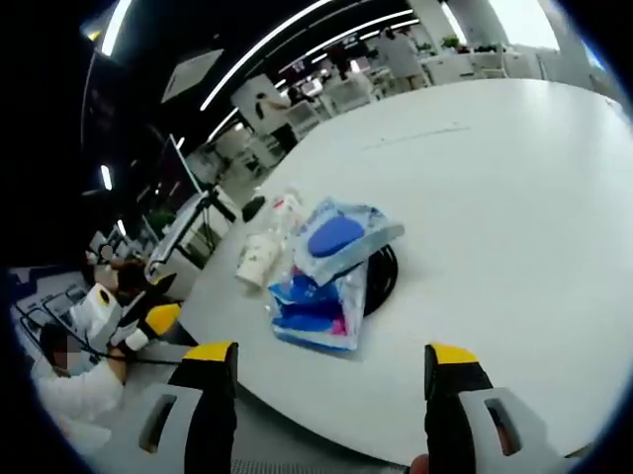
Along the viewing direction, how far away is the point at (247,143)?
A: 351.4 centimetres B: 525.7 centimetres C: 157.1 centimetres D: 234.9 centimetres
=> A: 351.4 centimetres
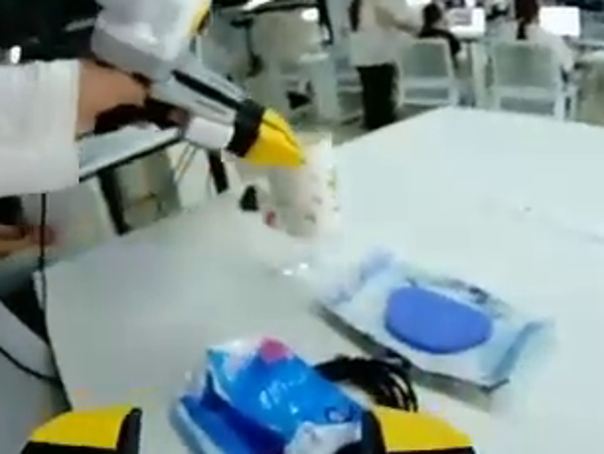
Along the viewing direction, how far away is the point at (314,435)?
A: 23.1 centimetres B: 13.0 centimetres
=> A: 23.1 centimetres
